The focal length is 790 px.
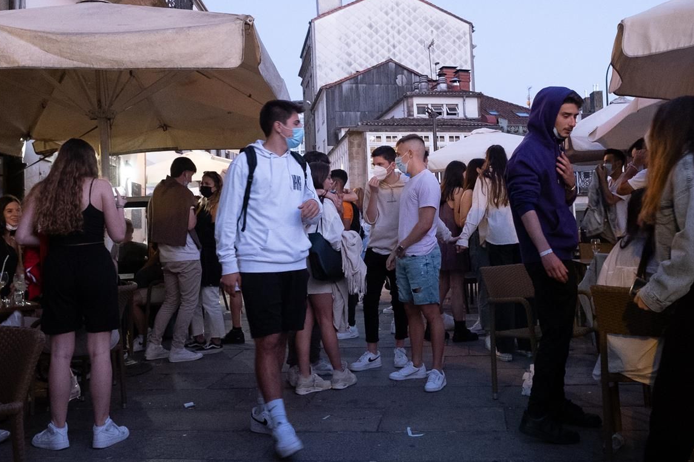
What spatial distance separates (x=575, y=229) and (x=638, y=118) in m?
4.09

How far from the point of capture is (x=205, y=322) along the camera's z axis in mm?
9115

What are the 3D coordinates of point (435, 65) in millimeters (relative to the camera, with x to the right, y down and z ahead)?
(5646, -10551, 49861)

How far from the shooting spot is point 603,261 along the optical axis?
5.40 metres

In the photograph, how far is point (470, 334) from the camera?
344 inches

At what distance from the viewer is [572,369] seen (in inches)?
268

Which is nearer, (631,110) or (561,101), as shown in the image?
(561,101)

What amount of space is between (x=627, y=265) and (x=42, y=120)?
667 centimetres

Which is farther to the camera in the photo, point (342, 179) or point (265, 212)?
point (342, 179)

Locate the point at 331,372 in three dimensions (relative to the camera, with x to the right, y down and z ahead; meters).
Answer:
(-0.13, 1.23, 7.03)

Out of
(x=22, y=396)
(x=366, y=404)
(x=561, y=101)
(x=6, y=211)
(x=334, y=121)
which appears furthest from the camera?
(x=334, y=121)

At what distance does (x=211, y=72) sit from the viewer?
6.95 meters

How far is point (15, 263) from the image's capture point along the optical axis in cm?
703

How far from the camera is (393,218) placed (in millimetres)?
7081

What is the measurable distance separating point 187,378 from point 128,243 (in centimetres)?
280

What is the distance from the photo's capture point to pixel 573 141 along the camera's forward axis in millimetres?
10285

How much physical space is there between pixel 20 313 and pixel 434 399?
3107 mm

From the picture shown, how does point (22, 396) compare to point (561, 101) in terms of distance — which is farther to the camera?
point (561, 101)

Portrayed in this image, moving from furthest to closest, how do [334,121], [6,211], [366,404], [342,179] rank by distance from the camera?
[334,121] → [342,179] → [6,211] → [366,404]

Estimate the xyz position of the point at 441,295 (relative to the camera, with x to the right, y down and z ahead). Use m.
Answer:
(1.04, 0.70, 8.71)

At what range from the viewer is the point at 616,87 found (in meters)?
5.62

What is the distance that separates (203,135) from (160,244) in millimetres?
1969

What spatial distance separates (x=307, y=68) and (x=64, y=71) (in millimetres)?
50469
